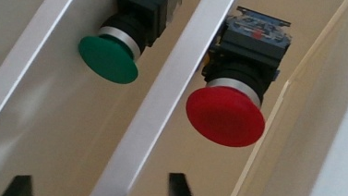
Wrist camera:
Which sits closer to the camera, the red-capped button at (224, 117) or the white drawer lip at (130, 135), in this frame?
The white drawer lip
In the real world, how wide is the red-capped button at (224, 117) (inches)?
Roughly 1.5 in
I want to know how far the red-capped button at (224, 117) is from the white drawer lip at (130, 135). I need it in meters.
Roughly 0.060 m
